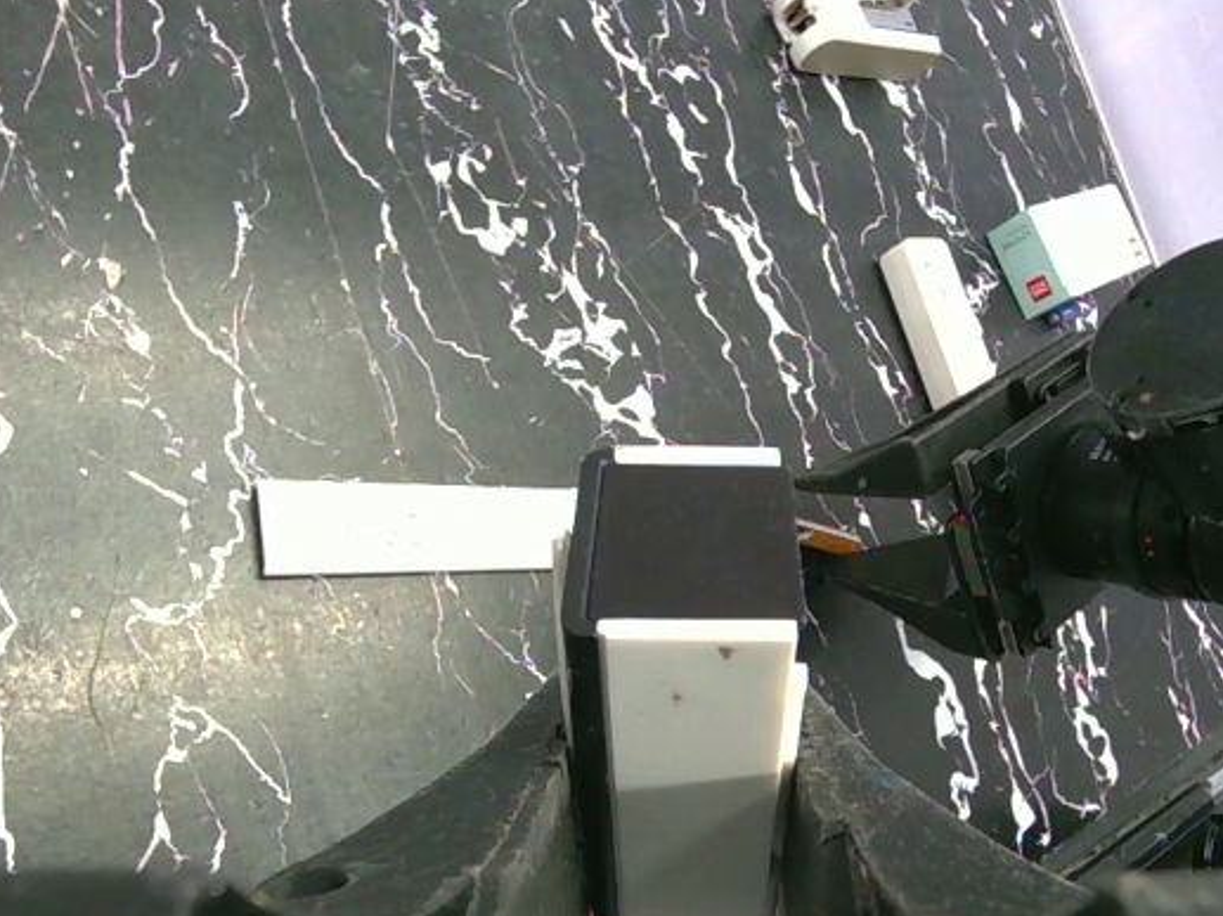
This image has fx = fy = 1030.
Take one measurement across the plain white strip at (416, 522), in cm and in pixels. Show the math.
True size ≈ 2.9 cm
Endpoints: (416, 486), (416, 573)
Size in pixels = 573 - 486 = 87 px
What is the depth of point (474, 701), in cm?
32.7
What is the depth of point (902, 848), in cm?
8.2
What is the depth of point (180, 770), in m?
0.27
